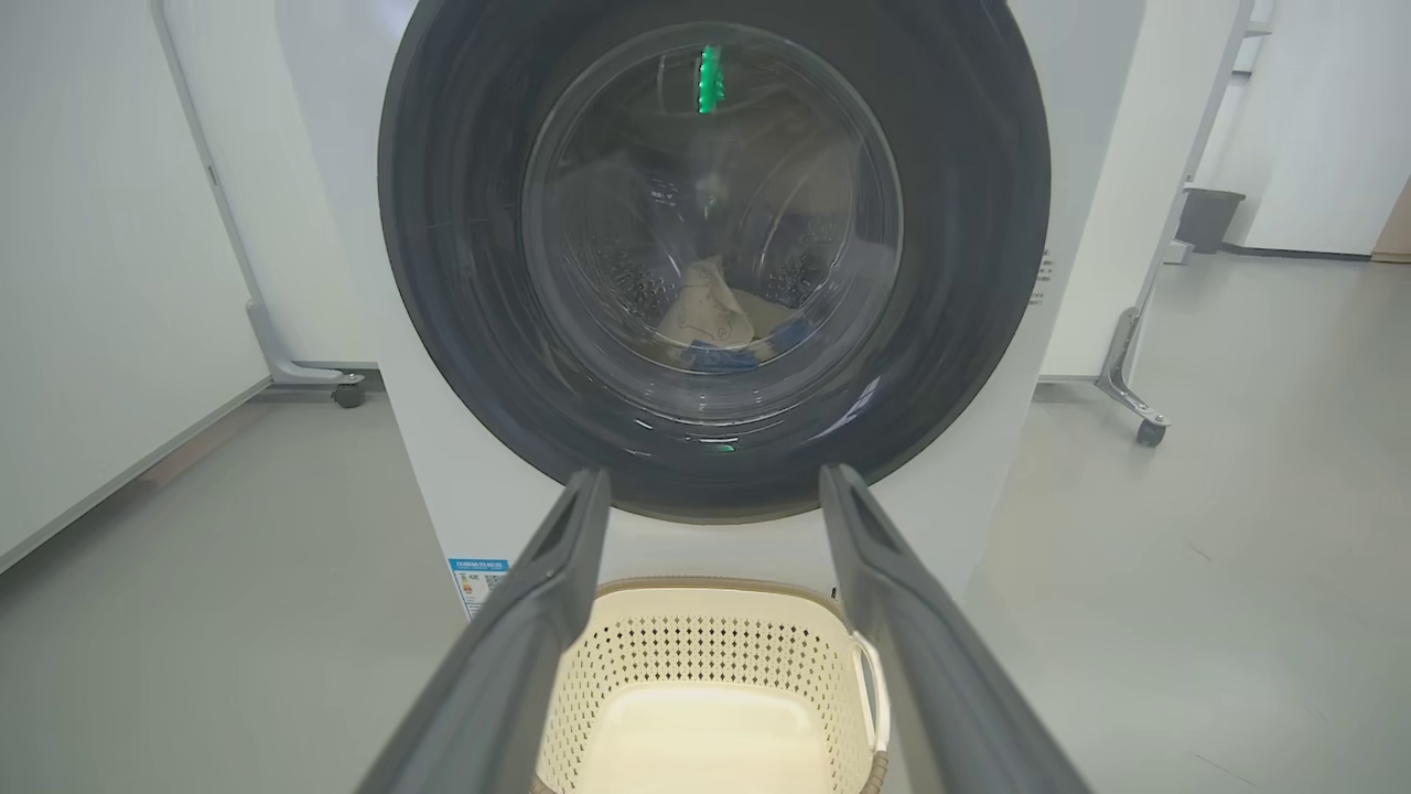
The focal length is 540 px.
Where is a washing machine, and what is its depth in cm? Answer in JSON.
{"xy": [595, 196], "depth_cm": 42.3}
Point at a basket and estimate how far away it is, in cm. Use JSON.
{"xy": [712, 682], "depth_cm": 54.1}
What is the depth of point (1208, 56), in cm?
80.2
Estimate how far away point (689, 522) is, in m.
0.482
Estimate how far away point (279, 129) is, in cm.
79.6
